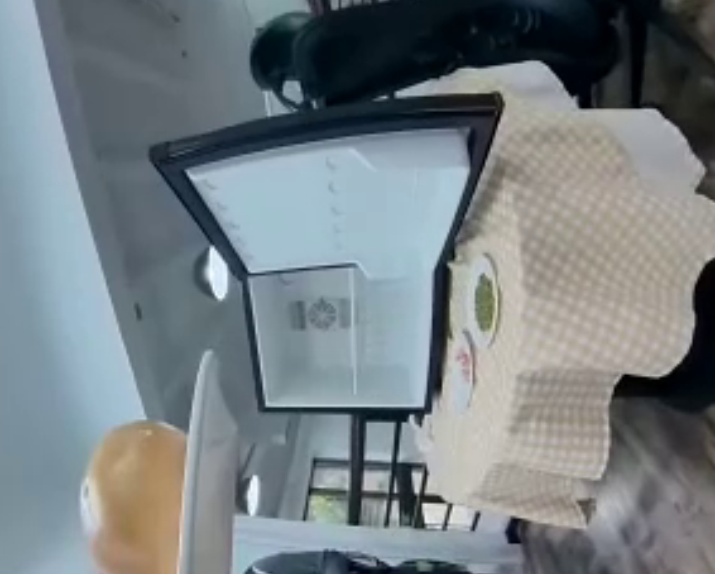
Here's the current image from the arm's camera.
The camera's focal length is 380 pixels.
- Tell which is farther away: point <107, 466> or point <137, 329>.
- point <137, 329>
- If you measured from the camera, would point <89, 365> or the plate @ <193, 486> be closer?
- the plate @ <193, 486>
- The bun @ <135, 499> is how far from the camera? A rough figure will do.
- 0.1 m
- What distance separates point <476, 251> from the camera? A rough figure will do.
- 0.8 m
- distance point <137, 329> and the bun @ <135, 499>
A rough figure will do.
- 2.1 m
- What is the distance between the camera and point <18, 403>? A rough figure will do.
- 1.8 m
